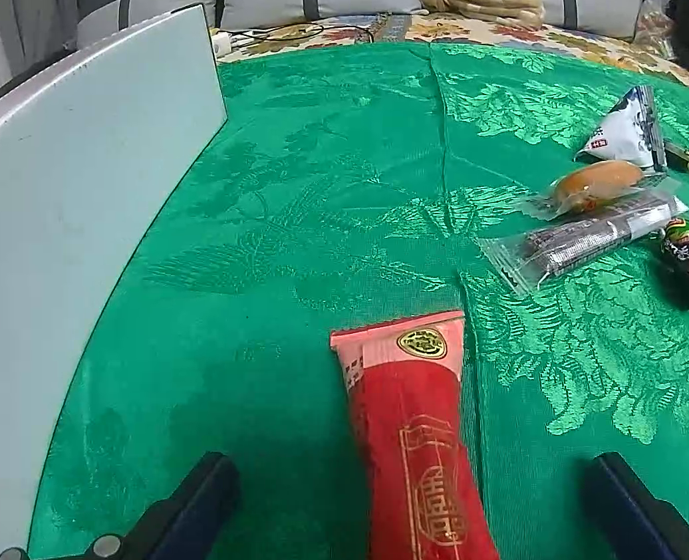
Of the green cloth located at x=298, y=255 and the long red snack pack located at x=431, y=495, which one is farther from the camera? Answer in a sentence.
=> From the camera's viewpoint, the farther of the long red snack pack located at x=431, y=495 and the green cloth located at x=298, y=255 is the green cloth.
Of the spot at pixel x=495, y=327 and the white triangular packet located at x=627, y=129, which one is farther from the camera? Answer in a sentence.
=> From the camera's viewpoint, the farther of the white triangular packet located at x=627, y=129 and the spot at pixel x=495, y=327 is the white triangular packet located at x=627, y=129.
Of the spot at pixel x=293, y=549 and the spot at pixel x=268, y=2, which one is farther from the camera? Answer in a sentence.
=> From the camera's viewpoint, the farther of the spot at pixel x=268, y=2 and the spot at pixel x=293, y=549 is the spot at pixel x=268, y=2.
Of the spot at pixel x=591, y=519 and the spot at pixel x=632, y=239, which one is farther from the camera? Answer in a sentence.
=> From the camera's viewpoint, the farther of the spot at pixel x=632, y=239 and the spot at pixel x=591, y=519 is the spot at pixel x=632, y=239.
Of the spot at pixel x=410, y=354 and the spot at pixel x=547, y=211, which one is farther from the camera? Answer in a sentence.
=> From the camera's viewpoint, the farther of the spot at pixel x=547, y=211 and the spot at pixel x=410, y=354 is the spot at pixel x=547, y=211.
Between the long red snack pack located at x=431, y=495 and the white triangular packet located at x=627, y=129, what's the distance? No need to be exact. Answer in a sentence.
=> The direct distance between the long red snack pack located at x=431, y=495 and the white triangular packet located at x=627, y=129 works out to 9 inches.
